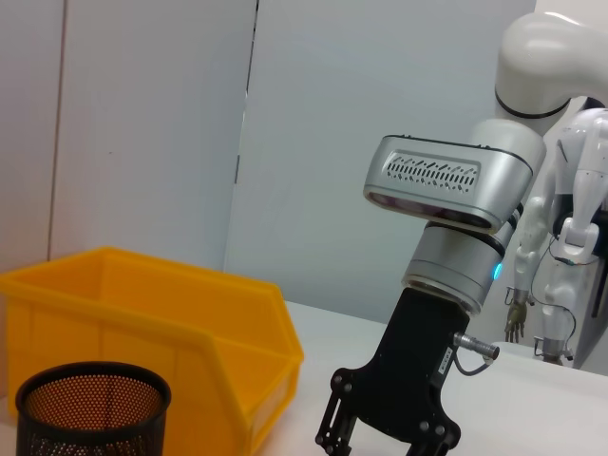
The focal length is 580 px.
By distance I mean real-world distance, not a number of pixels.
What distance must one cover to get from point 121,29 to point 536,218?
1.959 m

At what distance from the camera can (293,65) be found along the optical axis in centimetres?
85.5

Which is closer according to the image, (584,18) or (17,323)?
(17,323)

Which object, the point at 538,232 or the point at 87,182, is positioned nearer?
the point at 87,182

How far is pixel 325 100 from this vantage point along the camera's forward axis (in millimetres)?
859

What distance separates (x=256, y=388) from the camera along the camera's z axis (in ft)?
1.728

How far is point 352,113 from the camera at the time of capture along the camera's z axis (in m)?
0.858

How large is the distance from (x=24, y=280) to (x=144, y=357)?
0.130 metres

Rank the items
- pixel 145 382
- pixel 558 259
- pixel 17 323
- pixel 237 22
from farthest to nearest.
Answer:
pixel 558 259, pixel 237 22, pixel 17 323, pixel 145 382

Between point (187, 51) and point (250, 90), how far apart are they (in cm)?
19.3

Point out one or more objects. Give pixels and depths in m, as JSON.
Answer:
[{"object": "trash can", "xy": [142, 333], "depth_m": 0.414}]

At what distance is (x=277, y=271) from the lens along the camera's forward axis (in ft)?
2.994

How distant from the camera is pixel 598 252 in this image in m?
1.810

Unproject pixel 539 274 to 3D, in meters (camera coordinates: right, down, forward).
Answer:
(0.781, 0.142, 1.885)

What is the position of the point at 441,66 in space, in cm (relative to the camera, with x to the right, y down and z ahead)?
(20.7, -23.5, 83.7)

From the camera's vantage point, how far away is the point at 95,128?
0.553m

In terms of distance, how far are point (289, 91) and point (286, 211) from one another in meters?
0.180

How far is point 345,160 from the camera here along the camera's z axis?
872 mm
